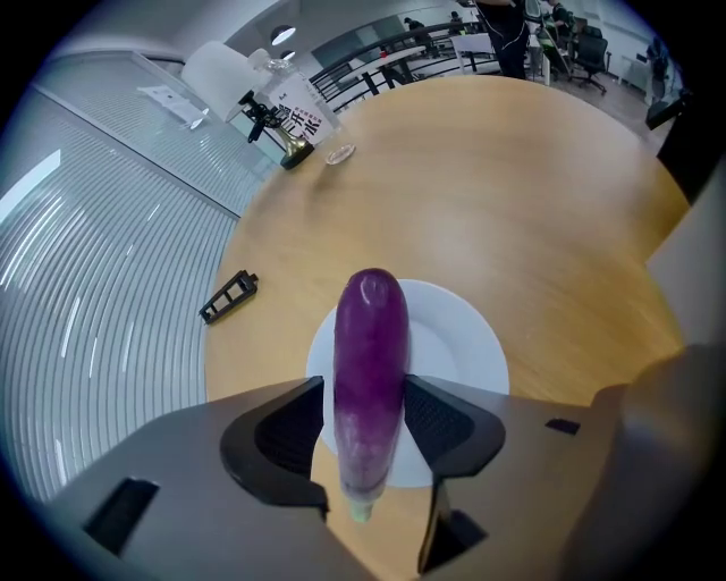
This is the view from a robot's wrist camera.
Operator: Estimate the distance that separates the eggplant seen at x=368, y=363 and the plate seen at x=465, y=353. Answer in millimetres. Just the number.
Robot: 65
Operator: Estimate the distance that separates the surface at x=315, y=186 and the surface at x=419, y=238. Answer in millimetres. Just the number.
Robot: 240
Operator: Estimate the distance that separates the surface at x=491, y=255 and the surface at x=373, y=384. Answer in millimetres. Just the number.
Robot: 128
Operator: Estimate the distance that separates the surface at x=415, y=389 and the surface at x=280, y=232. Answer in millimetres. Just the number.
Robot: 321
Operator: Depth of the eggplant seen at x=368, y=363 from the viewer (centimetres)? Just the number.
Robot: 8.9
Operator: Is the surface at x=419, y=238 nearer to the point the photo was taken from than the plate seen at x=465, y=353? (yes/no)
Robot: no
